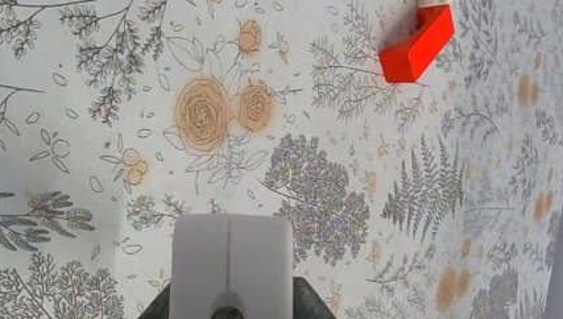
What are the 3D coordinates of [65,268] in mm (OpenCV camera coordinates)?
(-98, 49, 247)

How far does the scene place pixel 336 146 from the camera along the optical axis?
40.1 centimetres

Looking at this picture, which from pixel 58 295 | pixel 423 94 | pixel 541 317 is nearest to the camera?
pixel 58 295

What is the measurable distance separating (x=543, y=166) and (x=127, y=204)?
64.8cm

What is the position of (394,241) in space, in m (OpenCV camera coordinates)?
(0.094, 0.070, 0.476)

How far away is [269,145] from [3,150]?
0.162 meters

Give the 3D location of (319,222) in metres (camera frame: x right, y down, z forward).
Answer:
(0.026, 0.044, 0.393)

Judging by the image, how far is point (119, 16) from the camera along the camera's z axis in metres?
0.263

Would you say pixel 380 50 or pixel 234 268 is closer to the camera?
pixel 234 268

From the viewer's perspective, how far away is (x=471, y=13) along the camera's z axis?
0.551 m

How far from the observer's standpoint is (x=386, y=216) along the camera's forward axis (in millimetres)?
462

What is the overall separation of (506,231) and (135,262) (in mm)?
533

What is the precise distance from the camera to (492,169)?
63.0 cm

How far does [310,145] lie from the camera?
0.378 m

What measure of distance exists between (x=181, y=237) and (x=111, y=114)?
0.590 ft

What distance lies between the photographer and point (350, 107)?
41.0cm

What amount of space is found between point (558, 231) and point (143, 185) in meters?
0.760

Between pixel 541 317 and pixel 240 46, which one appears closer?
pixel 240 46

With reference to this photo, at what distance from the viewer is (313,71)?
1.232ft

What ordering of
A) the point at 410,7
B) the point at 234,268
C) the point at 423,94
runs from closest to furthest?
the point at 234,268, the point at 410,7, the point at 423,94

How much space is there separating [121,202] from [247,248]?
18.6 centimetres

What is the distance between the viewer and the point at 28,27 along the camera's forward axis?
0.757 feet

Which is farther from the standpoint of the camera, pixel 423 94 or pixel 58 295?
pixel 423 94
